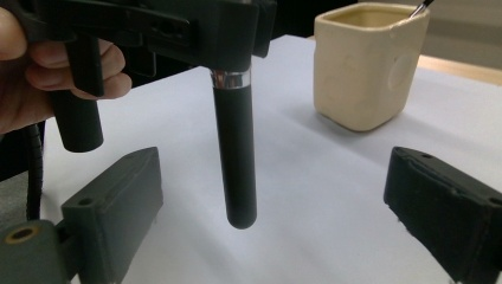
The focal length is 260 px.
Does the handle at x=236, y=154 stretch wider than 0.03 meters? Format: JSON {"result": false}
